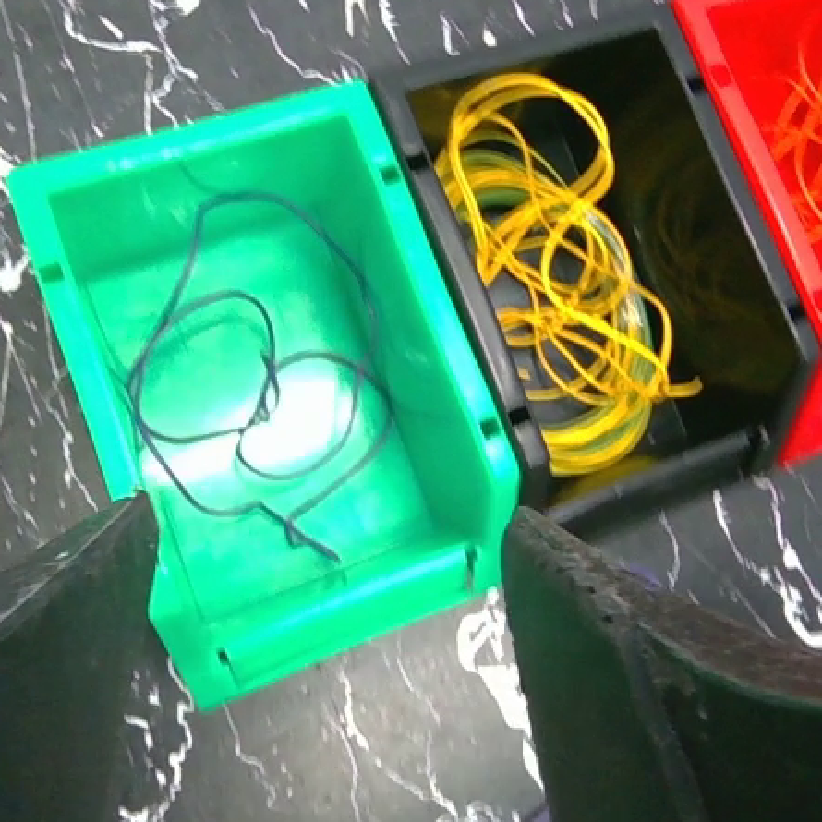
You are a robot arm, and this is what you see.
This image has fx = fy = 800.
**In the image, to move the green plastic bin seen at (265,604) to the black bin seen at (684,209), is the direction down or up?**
up

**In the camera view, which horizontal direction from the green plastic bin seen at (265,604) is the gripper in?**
right

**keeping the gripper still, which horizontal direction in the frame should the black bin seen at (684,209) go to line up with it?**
left

